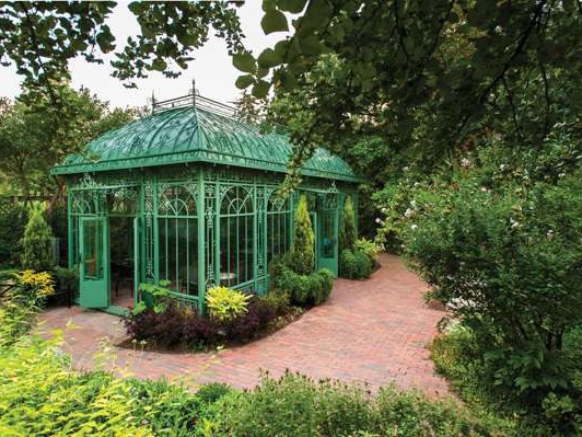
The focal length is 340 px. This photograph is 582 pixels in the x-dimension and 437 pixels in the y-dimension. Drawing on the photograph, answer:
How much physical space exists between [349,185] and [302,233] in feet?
16.8

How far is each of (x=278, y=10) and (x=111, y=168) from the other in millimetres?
6987

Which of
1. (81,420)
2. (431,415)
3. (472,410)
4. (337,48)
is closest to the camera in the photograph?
(337,48)

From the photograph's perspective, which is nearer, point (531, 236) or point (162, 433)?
point (162, 433)

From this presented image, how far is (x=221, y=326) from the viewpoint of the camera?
18.5ft

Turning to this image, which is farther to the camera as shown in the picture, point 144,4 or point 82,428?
point 82,428

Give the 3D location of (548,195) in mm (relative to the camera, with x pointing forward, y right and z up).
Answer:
(3142, 2333, 209)

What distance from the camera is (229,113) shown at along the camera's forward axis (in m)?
7.89

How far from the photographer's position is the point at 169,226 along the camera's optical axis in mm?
6487

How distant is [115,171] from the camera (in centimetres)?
703

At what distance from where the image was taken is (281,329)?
6419 mm

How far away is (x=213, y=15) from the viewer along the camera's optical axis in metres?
1.63

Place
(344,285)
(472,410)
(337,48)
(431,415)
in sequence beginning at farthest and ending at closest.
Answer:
(344,285) > (472,410) > (431,415) > (337,48)

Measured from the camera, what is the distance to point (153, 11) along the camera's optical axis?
4.38ft

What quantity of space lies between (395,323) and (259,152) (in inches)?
179

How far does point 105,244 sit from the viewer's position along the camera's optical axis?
7163 mm

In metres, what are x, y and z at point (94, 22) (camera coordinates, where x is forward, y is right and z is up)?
(1.31, -0.78, 0.77)

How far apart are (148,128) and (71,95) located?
19.0 ft

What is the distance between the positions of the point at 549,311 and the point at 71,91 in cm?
402

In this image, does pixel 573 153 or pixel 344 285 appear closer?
pixel 573 153

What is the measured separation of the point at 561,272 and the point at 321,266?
8.22 metres

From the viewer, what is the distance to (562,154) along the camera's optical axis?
2685 millimetres

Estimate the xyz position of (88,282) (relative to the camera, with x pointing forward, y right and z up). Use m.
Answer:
(6.96, -4.27, -1.33)
